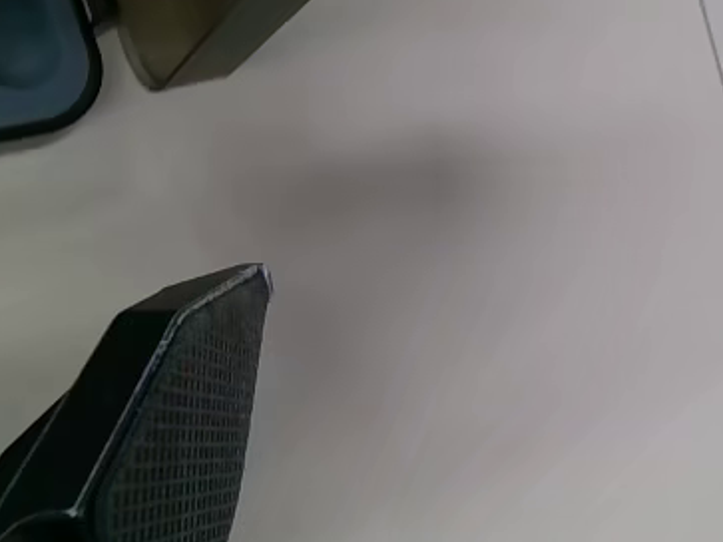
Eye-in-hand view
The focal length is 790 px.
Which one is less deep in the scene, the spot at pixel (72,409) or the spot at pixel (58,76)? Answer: The spot at pixel (72,409)
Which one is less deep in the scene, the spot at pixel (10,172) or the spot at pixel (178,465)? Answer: The spot at pixel (178,465)
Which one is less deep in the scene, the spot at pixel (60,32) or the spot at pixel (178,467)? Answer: The spot at pixel (178,467)
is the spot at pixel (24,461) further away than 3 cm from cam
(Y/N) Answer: Y
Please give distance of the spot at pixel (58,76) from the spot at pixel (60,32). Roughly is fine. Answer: Approx. 1 cm
